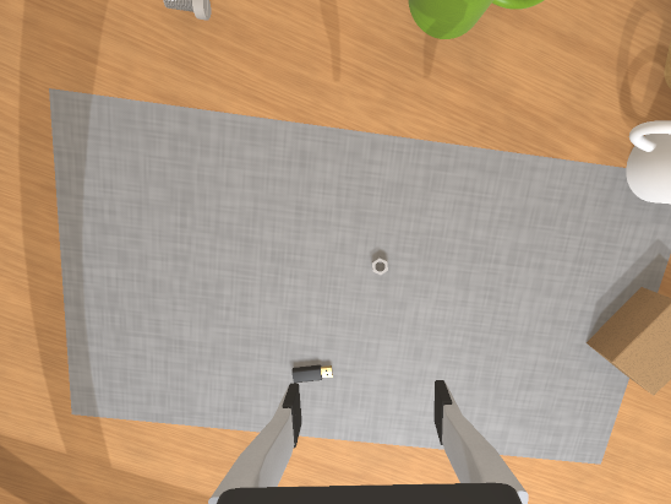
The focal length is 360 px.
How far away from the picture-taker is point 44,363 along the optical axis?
0.425 m

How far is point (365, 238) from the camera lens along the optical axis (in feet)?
1.220

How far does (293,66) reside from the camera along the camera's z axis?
34.4 cm

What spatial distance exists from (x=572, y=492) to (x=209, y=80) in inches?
24.91

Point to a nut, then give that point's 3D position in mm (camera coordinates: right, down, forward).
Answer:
[380, 271], at (49, 21, 370)

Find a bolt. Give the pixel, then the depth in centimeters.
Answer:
(190, 5), 32.7 centimeters

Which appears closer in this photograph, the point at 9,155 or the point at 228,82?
the point at 228,82

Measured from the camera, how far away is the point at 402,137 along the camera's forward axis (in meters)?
0.349

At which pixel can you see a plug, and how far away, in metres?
[311,373], 0.397 metres

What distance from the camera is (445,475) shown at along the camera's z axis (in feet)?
1.397

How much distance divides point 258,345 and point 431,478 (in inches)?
10.78

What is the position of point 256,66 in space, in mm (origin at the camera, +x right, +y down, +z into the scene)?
(-72, -173, 346)

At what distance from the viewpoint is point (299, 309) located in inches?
15.45

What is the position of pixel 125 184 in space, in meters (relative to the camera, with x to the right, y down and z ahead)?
(-0.207, -0.067, 0.377)

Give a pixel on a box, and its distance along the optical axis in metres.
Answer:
(650, 339), 0.329 metres

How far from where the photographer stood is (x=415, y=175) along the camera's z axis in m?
0.356

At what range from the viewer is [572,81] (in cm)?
32.8

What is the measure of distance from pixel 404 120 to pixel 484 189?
10.6cm

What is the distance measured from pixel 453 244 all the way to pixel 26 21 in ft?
1.474
